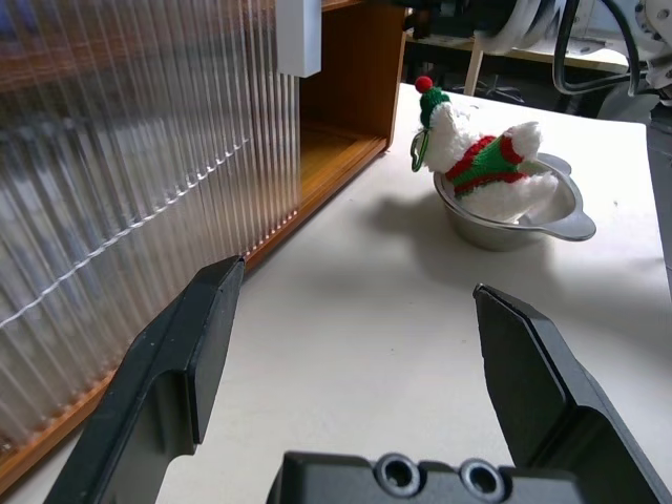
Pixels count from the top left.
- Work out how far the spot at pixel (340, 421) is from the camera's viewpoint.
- 20.5 centimetres
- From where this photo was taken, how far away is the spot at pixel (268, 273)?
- 29.1 centimetres
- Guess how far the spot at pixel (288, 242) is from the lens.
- 32.0 centimetres
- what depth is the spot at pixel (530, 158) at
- 29.6 centimetres
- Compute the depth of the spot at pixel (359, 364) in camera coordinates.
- 23.3 centimetres
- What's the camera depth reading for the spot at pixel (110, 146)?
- 16.3 centimetres
